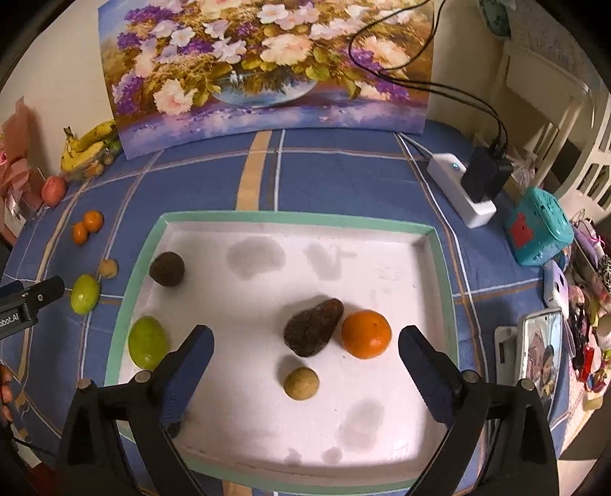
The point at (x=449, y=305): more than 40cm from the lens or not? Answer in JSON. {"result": false}
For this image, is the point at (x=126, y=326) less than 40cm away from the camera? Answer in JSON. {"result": true}
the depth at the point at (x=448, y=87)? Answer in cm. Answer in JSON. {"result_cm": 31.8}
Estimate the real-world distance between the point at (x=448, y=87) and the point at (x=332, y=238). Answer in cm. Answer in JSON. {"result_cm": 44.7}
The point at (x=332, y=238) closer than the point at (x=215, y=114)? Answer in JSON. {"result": true}
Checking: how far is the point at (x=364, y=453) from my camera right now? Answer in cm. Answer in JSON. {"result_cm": 13.4}
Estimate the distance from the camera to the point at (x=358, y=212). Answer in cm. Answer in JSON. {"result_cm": 24.6}
